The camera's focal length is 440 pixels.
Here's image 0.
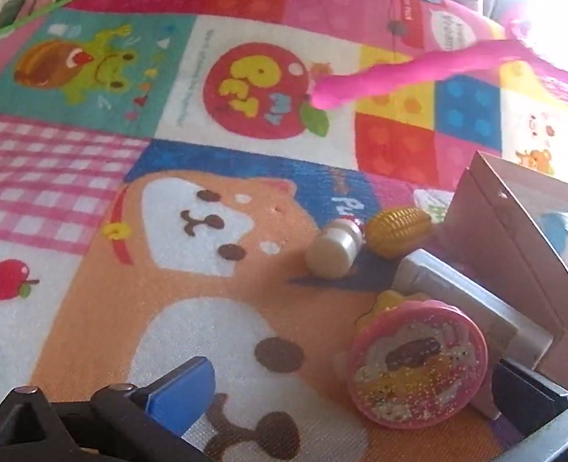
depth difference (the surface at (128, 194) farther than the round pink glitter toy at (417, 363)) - 0.128 metres.
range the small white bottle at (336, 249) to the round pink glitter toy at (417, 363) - 0.094 metres.
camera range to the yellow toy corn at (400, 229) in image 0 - 0.266 metres.
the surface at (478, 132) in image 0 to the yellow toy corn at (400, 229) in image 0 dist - 0.313 metres.
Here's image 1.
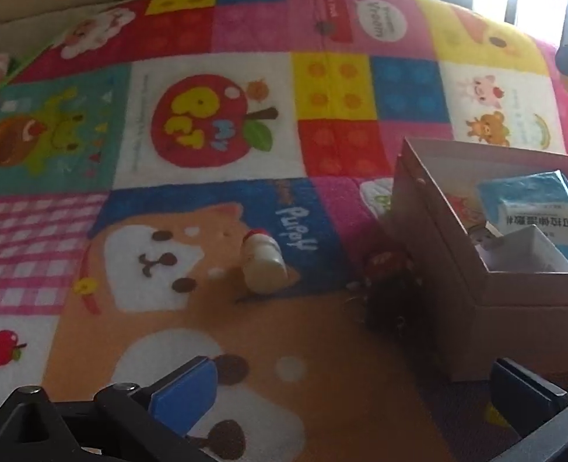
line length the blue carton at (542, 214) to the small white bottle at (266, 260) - 0.178 metres.
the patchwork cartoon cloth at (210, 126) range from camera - 0.481 metres.
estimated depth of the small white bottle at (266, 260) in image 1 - 0.264 metres.
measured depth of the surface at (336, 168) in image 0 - 0.404 metres.
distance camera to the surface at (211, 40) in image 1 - 0.518 metres.
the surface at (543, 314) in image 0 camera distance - 0.172 metres.
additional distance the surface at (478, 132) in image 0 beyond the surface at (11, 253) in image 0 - 0.290 metres.
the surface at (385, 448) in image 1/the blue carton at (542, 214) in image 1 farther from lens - The blue carton at (542, 214) in image 1.
